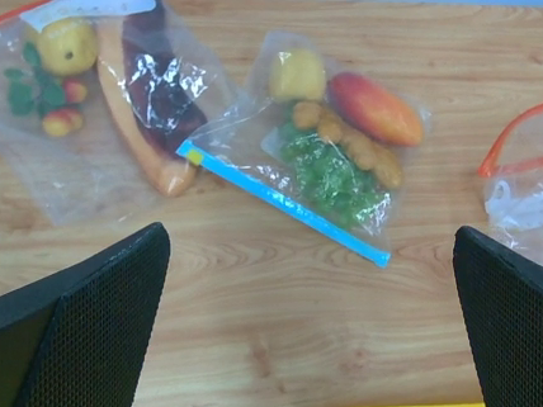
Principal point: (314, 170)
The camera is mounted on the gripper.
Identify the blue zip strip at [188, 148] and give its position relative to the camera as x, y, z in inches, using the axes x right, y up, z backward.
-4.6, 0.8, -18.2
